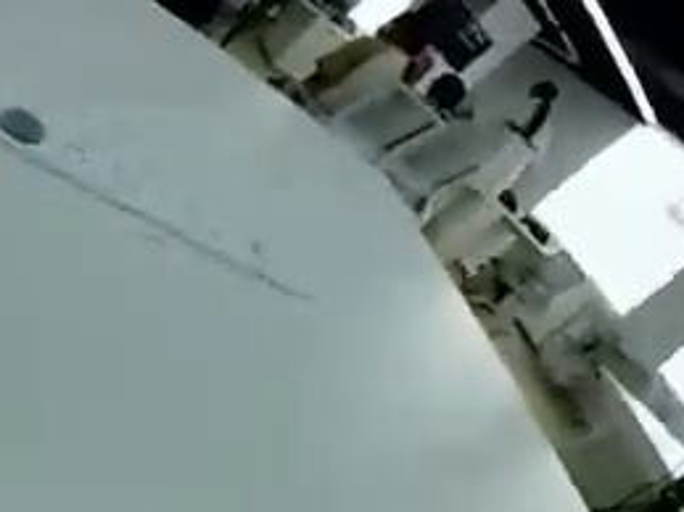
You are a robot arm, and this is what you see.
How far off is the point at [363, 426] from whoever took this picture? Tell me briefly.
Close to 37.5 centimetres.
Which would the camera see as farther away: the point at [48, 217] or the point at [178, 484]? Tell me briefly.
My answer is the point at [48, 217].
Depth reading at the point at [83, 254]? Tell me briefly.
It's about 28.9 centimetres away.
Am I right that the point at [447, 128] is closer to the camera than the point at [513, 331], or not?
Yes.
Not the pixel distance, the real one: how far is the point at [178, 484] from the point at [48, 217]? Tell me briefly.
Roughly 16.7 centimetres in a straight line.
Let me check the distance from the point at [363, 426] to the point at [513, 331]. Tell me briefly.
I'd say 448.6 centimetres.
